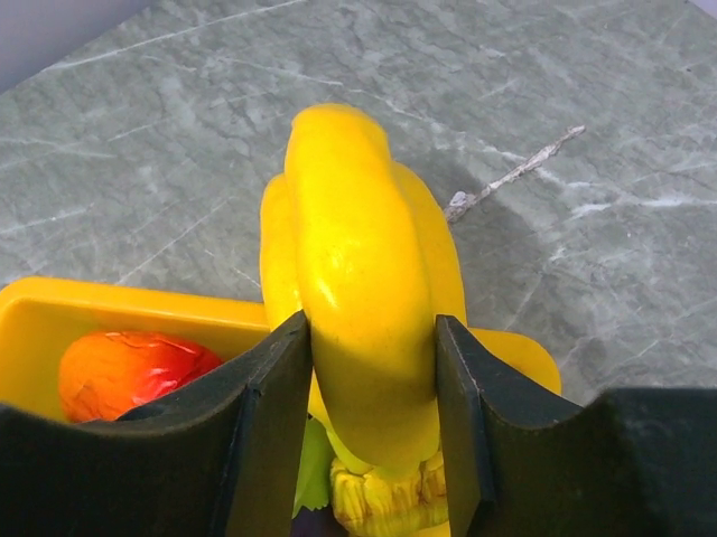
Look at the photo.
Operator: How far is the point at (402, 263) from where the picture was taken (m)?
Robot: 0.133 meters
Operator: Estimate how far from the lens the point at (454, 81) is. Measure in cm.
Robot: 30.3 centimeters
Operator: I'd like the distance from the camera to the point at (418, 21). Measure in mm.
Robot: 324 millimeters
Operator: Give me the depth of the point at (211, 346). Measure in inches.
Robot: 9.0 inches
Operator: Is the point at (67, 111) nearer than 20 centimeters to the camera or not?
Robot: No
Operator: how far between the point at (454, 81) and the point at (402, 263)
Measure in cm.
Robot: 21.2 centimeters
